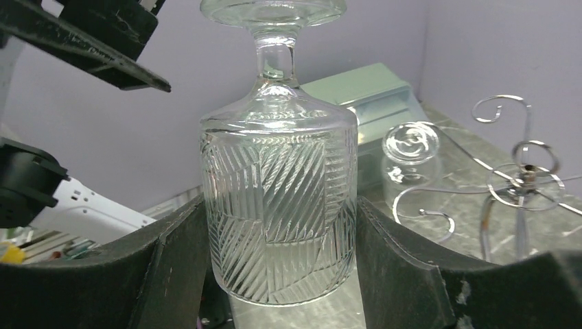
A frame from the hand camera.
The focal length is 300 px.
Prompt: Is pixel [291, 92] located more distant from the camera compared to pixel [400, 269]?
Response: yes

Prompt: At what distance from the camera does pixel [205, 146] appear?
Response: 0.109m

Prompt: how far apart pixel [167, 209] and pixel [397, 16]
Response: 0.785m

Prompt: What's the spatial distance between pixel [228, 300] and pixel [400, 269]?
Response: 0.577m

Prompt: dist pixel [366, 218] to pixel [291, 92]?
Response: 0.055m

